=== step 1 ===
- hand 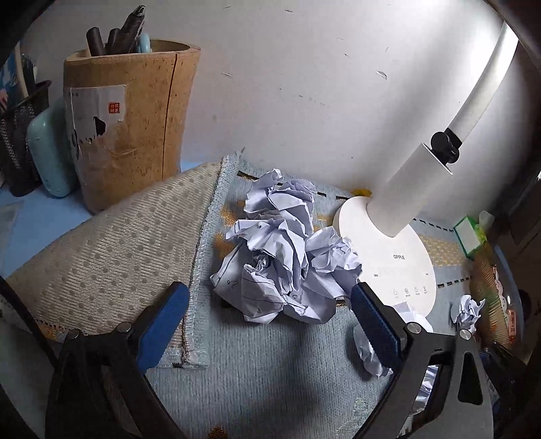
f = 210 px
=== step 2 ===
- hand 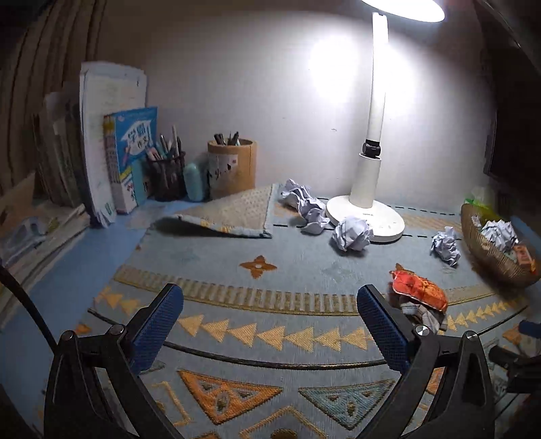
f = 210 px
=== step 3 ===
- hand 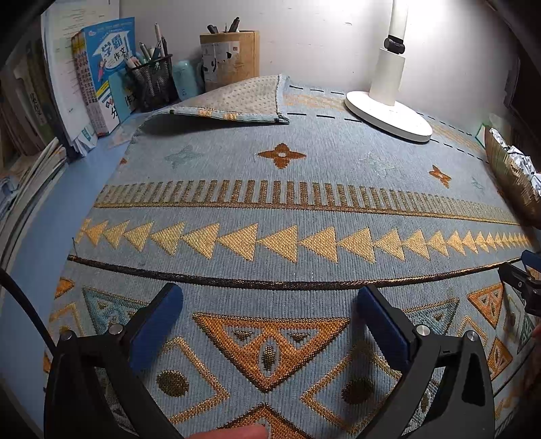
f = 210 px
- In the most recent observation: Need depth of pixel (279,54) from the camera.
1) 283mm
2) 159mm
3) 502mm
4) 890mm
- 1)
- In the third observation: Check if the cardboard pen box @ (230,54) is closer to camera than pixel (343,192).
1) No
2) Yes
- 1)
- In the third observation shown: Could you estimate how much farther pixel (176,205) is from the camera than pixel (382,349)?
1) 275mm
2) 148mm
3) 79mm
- 3)
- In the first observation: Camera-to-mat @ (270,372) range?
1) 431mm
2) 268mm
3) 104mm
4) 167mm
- 3)
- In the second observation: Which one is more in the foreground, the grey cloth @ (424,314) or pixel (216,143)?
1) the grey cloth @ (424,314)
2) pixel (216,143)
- 1)
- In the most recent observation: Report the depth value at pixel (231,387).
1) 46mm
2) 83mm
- 2)
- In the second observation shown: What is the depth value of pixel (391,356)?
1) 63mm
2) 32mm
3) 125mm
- 1)
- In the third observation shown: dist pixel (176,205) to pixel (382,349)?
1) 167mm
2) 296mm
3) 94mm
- 1)
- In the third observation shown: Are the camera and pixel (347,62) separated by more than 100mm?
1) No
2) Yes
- 2)
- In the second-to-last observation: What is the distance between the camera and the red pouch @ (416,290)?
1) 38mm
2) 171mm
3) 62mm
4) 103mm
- 2)
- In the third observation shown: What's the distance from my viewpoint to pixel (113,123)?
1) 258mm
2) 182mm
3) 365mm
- 1)
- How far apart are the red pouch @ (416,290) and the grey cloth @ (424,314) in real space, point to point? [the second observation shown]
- 28mm
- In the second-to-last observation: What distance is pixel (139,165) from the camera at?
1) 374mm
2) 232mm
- 1)
